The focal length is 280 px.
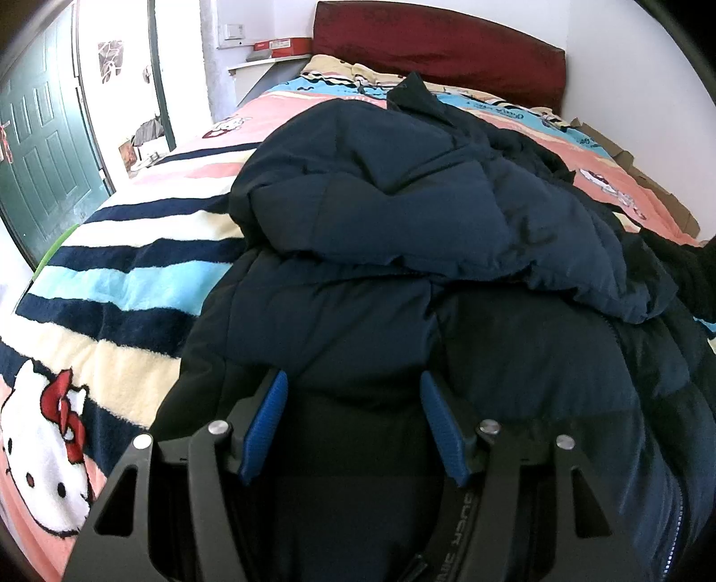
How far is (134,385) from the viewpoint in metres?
0.114

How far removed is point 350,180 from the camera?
14.3 centimetres

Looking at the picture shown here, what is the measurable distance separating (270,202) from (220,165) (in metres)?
0.259

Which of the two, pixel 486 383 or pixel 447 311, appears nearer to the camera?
pixel 486 383

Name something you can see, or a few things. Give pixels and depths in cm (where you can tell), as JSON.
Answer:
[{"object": "navy puffer jacket", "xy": [403, 233], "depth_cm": 13.2}, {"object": "little wall shelf", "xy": [250, 65]}, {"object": "striped fleece blanket", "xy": [112, 278]}, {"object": "dark red headboard", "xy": [439, 49]}, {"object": "green door", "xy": [40, 148]}]

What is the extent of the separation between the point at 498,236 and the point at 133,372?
221 mm

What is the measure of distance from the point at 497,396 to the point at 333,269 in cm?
9.7

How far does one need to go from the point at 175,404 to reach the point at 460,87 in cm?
166.9

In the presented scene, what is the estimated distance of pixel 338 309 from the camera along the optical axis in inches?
5.00

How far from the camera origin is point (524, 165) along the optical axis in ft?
0.914

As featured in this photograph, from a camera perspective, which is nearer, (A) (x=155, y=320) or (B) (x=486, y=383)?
(B) (x=486, y=383)

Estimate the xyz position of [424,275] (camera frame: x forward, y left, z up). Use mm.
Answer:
(137, -36, 14)

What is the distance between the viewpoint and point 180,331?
0.149m

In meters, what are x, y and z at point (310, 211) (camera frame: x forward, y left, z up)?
(0.139, 0.023, 0.048)

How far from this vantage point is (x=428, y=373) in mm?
104

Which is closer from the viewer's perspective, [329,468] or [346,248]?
[329,468]

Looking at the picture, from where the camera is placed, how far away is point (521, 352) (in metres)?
0.105

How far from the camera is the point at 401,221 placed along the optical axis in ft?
0.439
